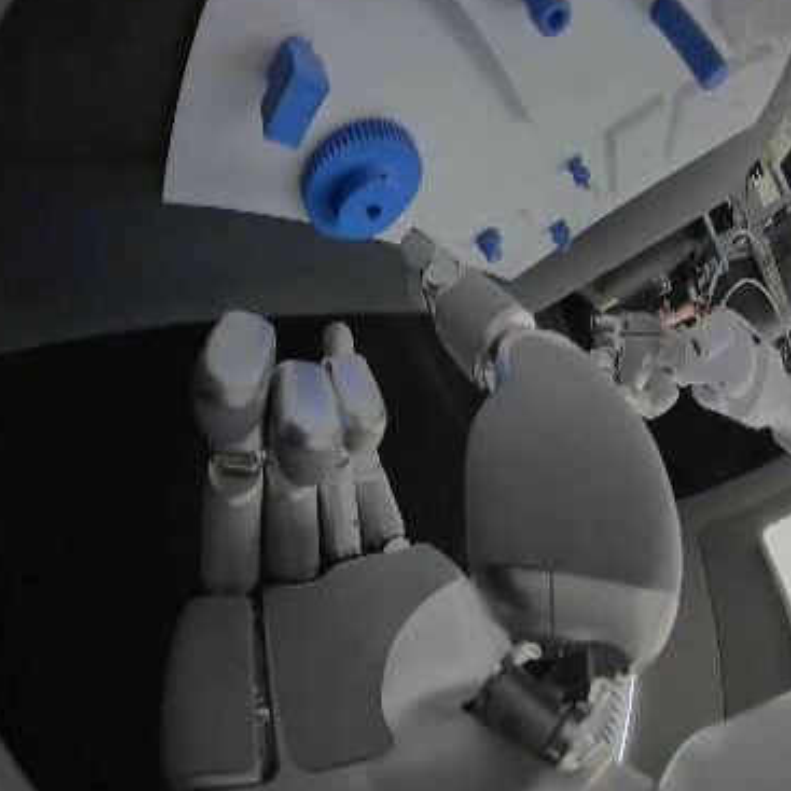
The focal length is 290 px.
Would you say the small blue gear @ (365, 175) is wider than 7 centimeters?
No
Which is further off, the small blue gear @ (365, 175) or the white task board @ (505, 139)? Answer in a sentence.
The white task board is the farther one.
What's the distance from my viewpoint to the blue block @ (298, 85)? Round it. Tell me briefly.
About 6 centimeters from the camera.
